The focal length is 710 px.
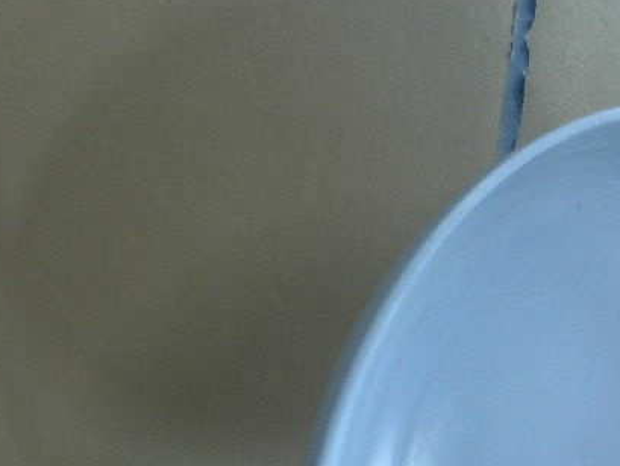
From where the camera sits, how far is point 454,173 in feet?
0.78

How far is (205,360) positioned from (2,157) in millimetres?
84

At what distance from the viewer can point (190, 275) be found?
0.661 feet

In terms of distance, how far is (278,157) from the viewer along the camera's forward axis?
20.6 cm

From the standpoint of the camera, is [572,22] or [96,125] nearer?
[96,125]

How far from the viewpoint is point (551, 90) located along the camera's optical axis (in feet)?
0.83

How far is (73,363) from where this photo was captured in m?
0.19

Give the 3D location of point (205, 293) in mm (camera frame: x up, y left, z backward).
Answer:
(-18, 31, -205)

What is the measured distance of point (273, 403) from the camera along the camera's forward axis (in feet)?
0.74

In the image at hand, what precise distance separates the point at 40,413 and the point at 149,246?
54mm

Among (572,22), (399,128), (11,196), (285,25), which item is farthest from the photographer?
(572,22)

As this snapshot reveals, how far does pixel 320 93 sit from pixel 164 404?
102 mm

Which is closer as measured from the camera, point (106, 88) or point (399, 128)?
point (106, 88)

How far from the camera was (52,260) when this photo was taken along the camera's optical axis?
18.0 centimetres

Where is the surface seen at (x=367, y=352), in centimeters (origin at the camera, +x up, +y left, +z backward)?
(-2.9, -1.4, -17.7)

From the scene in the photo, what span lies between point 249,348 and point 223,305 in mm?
17

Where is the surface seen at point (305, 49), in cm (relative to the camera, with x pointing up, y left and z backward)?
(5.3, 0.1, -20.2)

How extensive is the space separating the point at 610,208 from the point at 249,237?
0.10 metres

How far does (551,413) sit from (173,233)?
11.8 centimetres

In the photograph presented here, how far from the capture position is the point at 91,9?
170 millimetres

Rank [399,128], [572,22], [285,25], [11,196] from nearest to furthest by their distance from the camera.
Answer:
[11,196], [285,25], [399,128], [572,22]

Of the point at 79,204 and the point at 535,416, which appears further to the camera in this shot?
the point at 535,416

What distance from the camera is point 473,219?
186 mm
